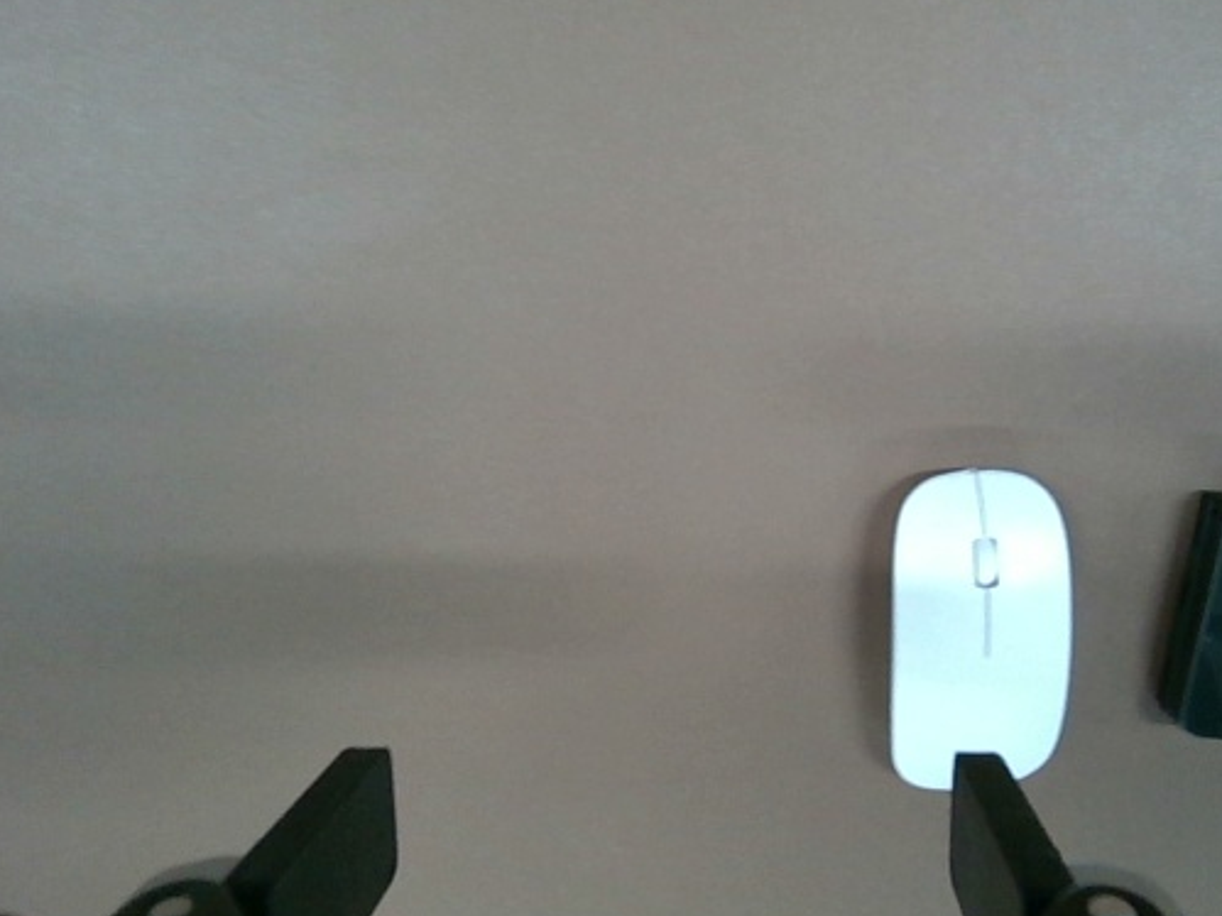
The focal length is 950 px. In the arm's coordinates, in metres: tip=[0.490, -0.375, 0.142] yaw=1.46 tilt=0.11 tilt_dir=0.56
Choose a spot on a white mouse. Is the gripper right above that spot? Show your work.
White mouse: pixel (983, 581)
Spot straight below the gripper: (668, 556)
Gap right in the picture: about 0.098 m
Gap up in the picture: about -0.005 m
Picture right, in the arm's axes = (cos(yaw), sin(yaw)) = (cos(1.46), sin(1.46)) = (0.111, 0.994)
Picture up, in the arm's axes = (-sin(yaw), cos(yaw)) = (-0.994, 0.111)
Move = gap right * picture right + gap up * picture up = 0.098 * (0.111, 0.994) + (-0.005) * (-0.994, 0.111) = (0.016, 0.097) m
New position = tip + move = (0.490, -0.375) + (0.016, 0.097) = (0.506, -0.278) m
Distance to move = sqrt(0.016^2 + 0.097^2) = 0.098 m
Lined up (within 0.02 m)? 0.098 >= 0.02, so no
